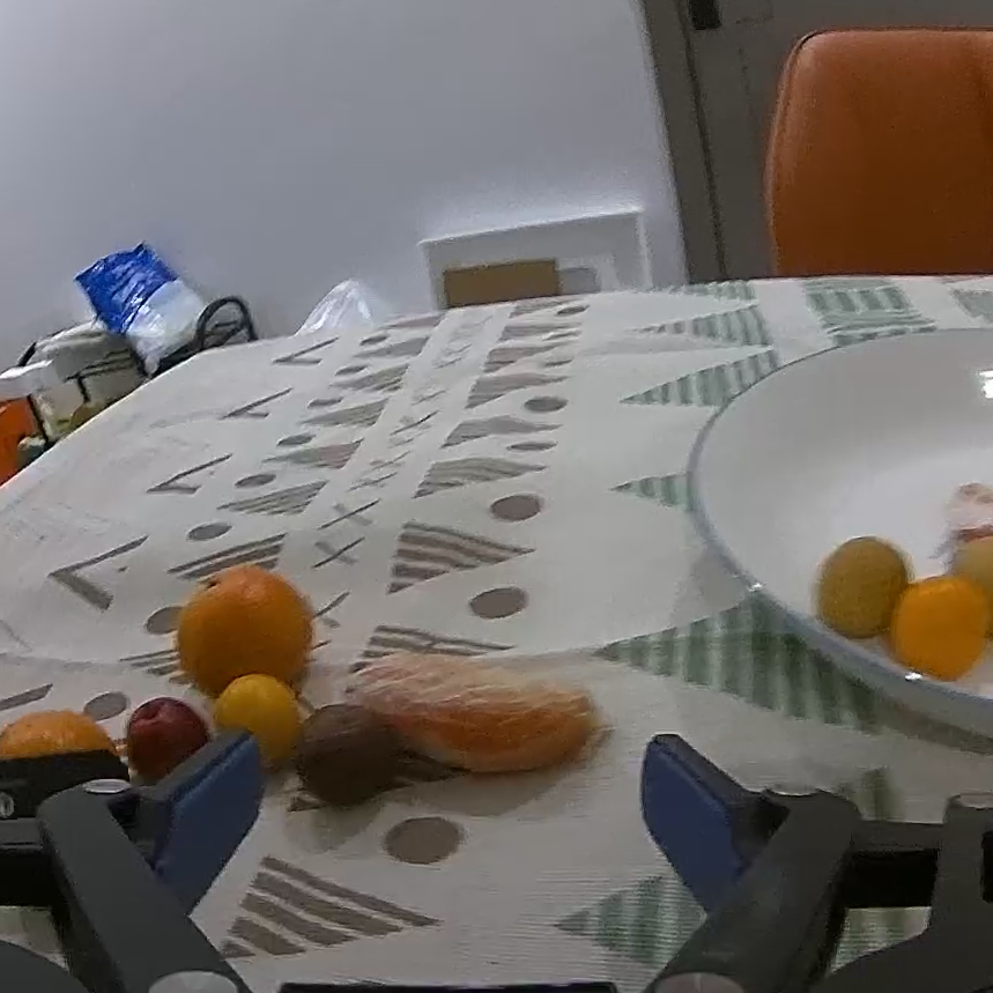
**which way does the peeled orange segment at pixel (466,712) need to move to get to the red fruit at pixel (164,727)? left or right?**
left

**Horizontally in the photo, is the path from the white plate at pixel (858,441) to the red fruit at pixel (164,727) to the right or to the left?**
left

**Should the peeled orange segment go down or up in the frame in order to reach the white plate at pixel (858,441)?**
up

